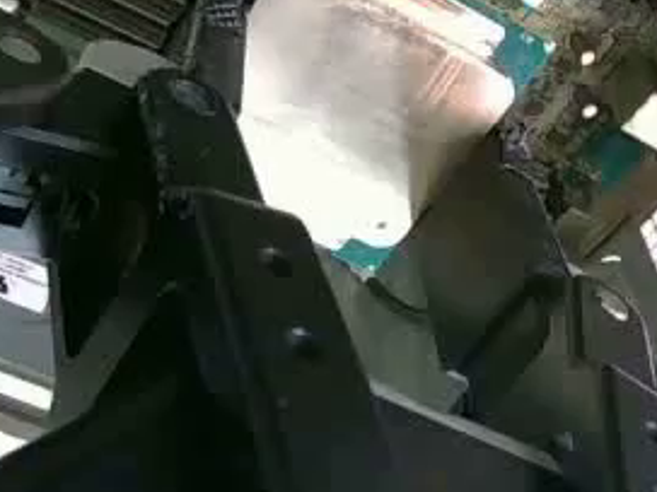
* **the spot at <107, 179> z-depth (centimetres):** 10
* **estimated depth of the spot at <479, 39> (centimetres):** 15
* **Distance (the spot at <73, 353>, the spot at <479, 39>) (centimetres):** 8
